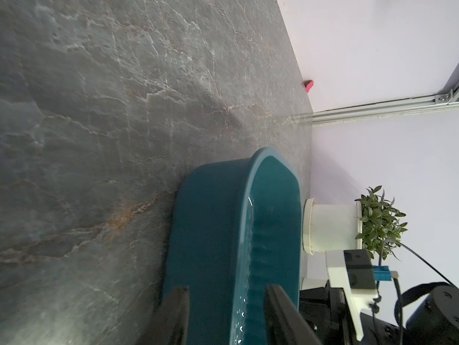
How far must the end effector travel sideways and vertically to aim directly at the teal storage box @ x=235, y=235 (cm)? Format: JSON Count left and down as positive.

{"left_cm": -1, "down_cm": -1}

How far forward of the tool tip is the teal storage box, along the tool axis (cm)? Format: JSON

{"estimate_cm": 3}

